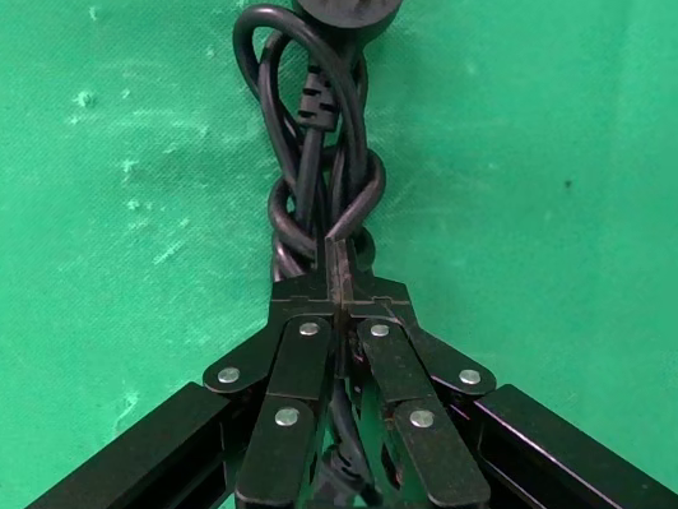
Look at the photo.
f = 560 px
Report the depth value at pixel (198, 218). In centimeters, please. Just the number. 20.6
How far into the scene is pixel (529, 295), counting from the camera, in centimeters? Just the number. 21.6
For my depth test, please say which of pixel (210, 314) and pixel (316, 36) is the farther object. pixel (210, 314)
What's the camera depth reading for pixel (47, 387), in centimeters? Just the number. 21.7
